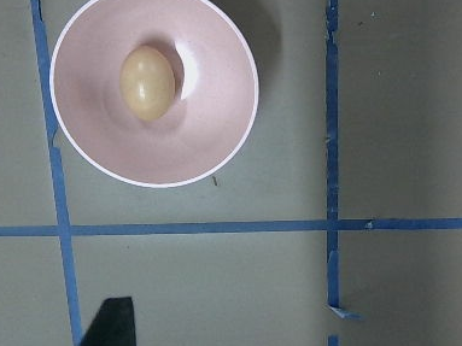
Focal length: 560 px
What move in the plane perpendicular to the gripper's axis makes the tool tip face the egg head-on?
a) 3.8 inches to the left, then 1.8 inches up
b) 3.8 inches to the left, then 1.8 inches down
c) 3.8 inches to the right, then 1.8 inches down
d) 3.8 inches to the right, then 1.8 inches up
a
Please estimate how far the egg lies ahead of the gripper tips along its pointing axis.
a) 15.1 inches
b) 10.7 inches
b
